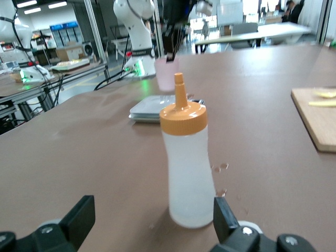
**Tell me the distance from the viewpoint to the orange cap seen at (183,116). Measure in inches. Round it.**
8 in

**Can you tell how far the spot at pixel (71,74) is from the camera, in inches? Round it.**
67 in

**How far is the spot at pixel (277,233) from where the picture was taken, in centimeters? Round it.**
25 cm

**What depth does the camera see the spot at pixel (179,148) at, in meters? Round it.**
0.22 m

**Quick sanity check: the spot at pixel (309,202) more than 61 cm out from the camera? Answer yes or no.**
no

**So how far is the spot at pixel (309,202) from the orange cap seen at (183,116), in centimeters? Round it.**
23 cm

